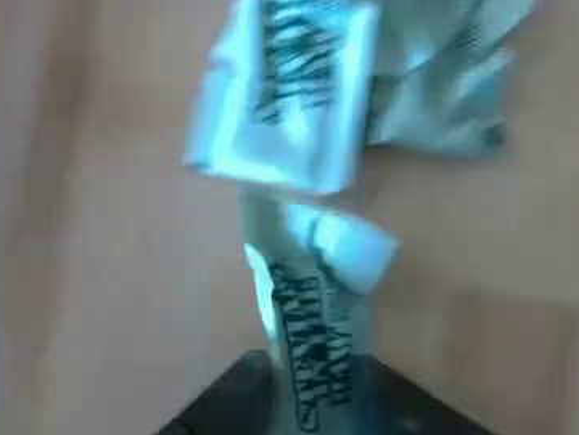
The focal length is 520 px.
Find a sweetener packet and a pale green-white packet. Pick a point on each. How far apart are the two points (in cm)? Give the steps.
Sweetener packet: at (279, 120), depth ≈ 10.0 cm
Pale green-white packet: at (317, 250), depth ≈ 9.4 cm
Offset across the image ≈ 2.6 cm
Depth offset = 10.0 - 9.4 = 0.6 cm
Total distance = √(offset across the image² + depth offset²) = √(2.6² + 0.6²) = 2.7 cm
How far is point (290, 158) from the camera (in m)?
0.097
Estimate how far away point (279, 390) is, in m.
0.093
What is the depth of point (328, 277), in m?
0.093
